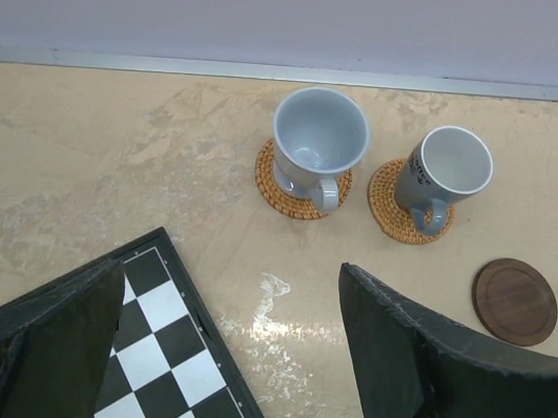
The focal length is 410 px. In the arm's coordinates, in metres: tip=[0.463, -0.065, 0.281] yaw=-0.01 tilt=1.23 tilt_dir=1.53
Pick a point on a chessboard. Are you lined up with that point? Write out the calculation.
Chessboard: at (176, 396)
Going straight down, the gripper lands at: (223, 334)
Offset right in the picture: about -0.040 m
Offset up in the picture: about -0.053 m
Picture right, in the arm's axes = (cos(yaw), sin(yaw)) = (cos(-0.01), sin(-0.01)) = (1.000, -0.010)
Picture up, in the arm's axes = (-sin(yaw), cos(yaw)) = (0.010, 1.000)
Move = offset right * picture right + offset up * picture up = -0.040 * (1.000, -0.010) + (-0.053) * (0.010, 1.000) = (-0.041, -0.053) m
Goal = tip + move = (0.463, -0.065) + (-0.041, -0.053) = (0.422, -0.118) m
Distance to move = sqrt((-0.041)^2 + (-0.053)^2) = 0.067 m
Lined up (within 0.02 m)? 0.067 >= 0.02, so no
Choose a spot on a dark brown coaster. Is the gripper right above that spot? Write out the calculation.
Dark brown coaster: at (512, 295)
Going straight down, the gripper lands at: (223, 334)
Offset right in the picture: about 0.299 m
Offset up in the picture: about 0.037 m
Picture right, in the arm's axes = (cos(yaw), sin(yaw)) = (cos(-0.01), sin(-0.01)) = (1.000, -0.010)
Picture up, in the arm's axes = (-sin(yaw), cos(yaw)) = (0.010, 1.000)
Move = offset right * picture right + offset up * picture up = 0.299 * (1.000, -0.010) + 0.037 * (0.010, 1.000) = (0.299, 0.034) m
Goal = tip + move = (0.463, -0.065) + (0.299, 0.034) = (0.762, -0.031) m
Distance to move = sqrt(0.299^2 + 0.034^2) = 0.301 m
Lined up (within 0.02 m)? 0.301 >= 0.02, so no
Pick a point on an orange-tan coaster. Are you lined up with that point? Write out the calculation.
Orange-tan coaster: at (294, 207)
Going straight down, the gripper lands at: (223, 334)
Offset right in the picture: about 0.073 m
Offset up in the picture: about 0.129 m
Picture right, in the arm's axes = (cos(yaw), sin(yaw)) = (cos(-0.01), sin(-0.01)) = (1.000, -0.010)
Picture up, in the arm's axes = (-sin(yaw), cos(yaw)) = (0.010, 1.000)
Move = offset right * picture right + offset up * picture up = 0.073 * (1.000, -0.010) + 0.129 * (0.010, 1.000) = (0.074, 0.128) m
Goal = tip + move = (0.463, -0.065) + (0.074, 0.128) = (0.537, 0.063) m
Distance to move = sqrt(0.074^2 + 0.128^2) = 0.148 m
Lined up (within 0.02 m)? 0.148 >= 0.02, so no
